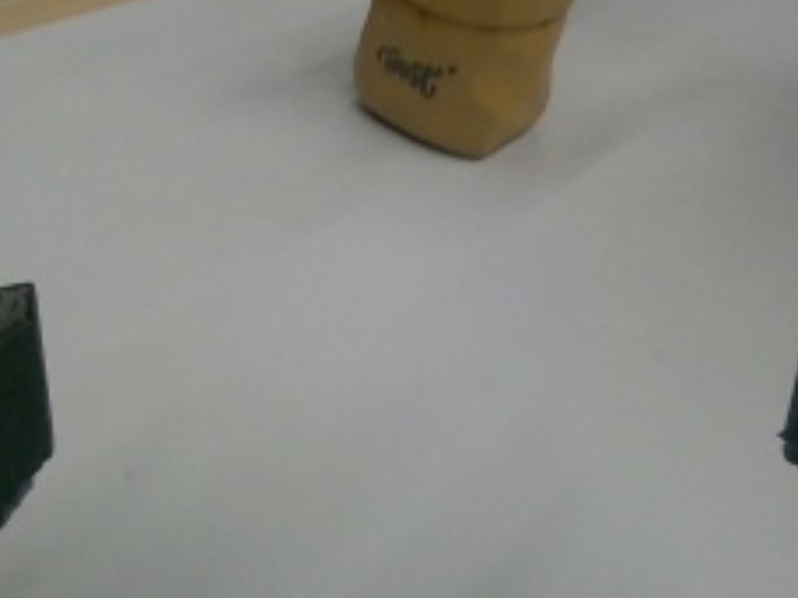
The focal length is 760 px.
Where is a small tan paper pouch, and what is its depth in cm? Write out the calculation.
Position in the image: (460, 33)
Opposite edges: (367, 11), (551, 56)
Size in pixels = √((551 - 367)² + (56 - 11)²) = 189 px
Real size ≈ 7.7 cm
Depth = focal length × real size / size in pixels = 760 × 7.7 / 189 = 31.0 cm
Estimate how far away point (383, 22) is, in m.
0.31
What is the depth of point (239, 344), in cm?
23.2
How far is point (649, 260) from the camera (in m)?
0.28
